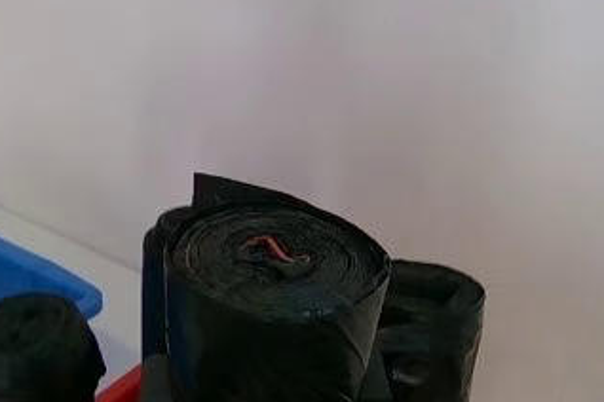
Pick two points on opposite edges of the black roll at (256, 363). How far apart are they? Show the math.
Actual size ≈ 3.8 cm
Endpoints: (169, 348), (360, 381)
Apparent size = √((360 − 169)² + (381 − 348)²) = 194 px
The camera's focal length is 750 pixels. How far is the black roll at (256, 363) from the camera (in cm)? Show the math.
Distance = focal length × actual size ÷ apparent size = 750 × 3.8 ÷ 194 = 14.7 cm
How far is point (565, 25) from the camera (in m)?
0.35
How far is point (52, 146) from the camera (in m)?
0.59
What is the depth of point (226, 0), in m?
0.46
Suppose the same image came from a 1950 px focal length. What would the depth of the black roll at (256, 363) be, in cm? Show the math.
Distance = focal length × actual size ÷ apparent size = 1950 × 3.8 ÷ 194 = 38.2 cm
